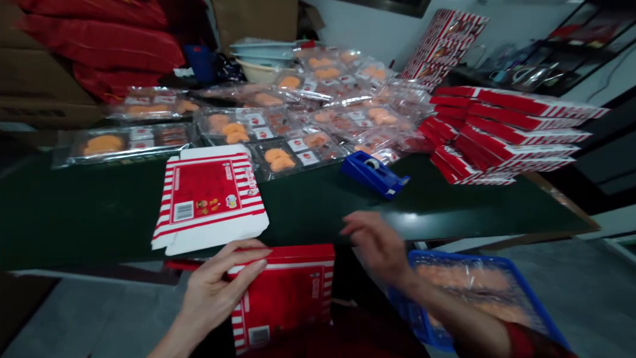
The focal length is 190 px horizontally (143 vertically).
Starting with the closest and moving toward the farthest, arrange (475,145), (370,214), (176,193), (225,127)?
(370,214), (176,193), (475,145), (225,127)

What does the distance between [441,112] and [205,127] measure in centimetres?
63.2

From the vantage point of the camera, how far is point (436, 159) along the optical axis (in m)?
0.523

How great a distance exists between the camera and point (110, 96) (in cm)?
99.8

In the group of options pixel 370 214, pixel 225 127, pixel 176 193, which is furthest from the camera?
pixel 225 127

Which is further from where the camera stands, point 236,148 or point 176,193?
point 236,148

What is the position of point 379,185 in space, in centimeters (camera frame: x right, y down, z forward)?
(13.6, 1.7, 40.6)

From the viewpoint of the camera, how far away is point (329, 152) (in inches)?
19.06

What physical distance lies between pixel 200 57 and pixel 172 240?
2.744 feet

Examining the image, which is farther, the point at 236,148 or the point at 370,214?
the point at 236,148

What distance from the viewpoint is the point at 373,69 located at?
631 millimetres

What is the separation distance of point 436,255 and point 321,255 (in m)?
0.839

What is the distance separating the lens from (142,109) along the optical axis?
1.671 feet

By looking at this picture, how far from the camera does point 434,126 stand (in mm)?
529

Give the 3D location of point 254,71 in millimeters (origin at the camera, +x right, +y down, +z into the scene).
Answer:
(-250, -562, 721)

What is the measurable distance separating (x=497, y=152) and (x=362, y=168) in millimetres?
269

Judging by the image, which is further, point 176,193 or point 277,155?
point 277,155

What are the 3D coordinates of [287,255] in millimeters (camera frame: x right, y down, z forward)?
(-37, 124, 247)

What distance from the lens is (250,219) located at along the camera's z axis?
0.334m

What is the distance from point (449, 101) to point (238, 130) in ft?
1.798

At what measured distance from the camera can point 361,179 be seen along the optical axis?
0.421 m

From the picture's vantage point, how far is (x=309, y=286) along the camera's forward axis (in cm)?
26.1

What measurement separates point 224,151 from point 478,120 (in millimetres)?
576
